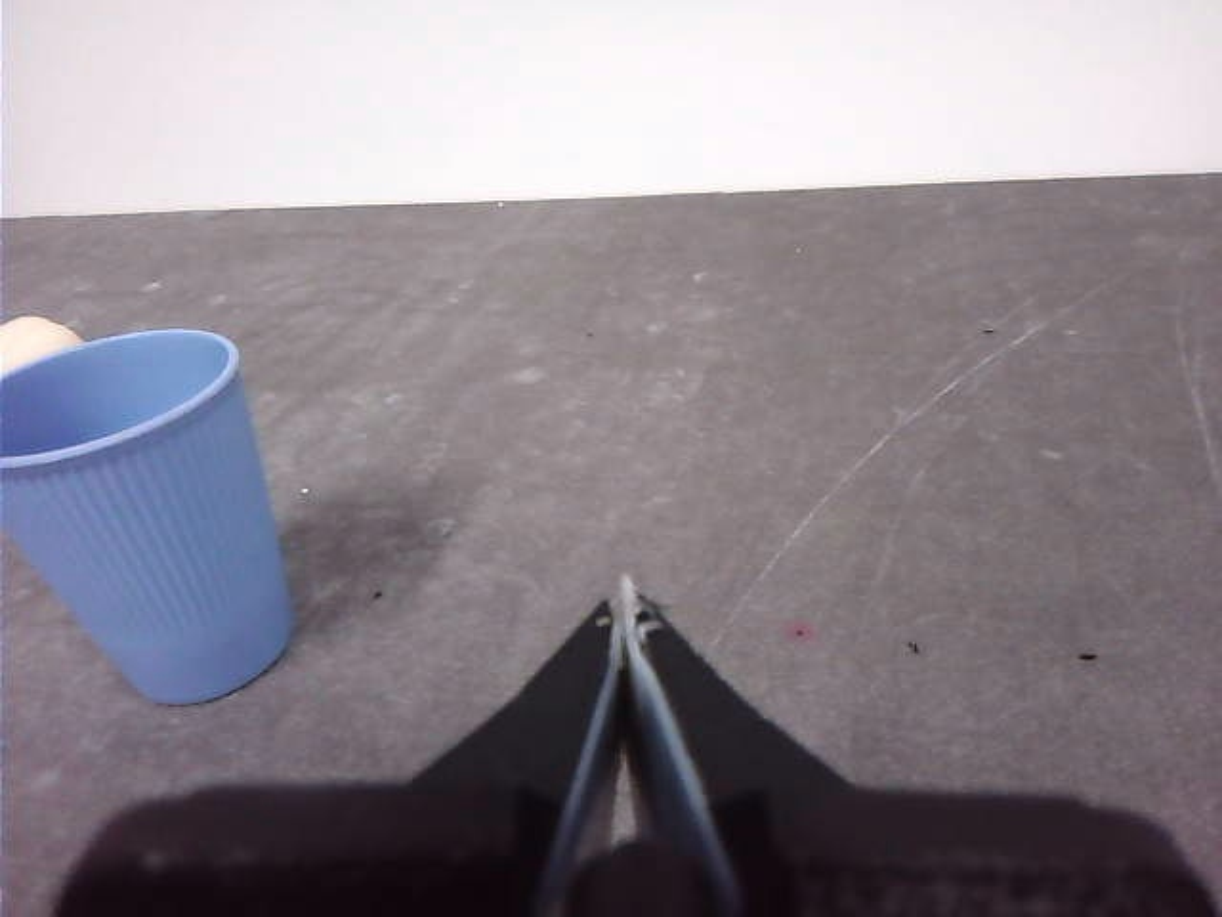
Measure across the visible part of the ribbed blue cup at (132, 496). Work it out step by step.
Actual size ≈ 12.3 cm
Endpoints: (99, 341), (177, 702)
Size in the image = sqrt((177 - 99)^2 + (702 - 341)^2) = 369 px
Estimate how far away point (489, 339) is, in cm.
52.0
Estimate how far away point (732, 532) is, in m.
0.341
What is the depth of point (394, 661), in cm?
29.9
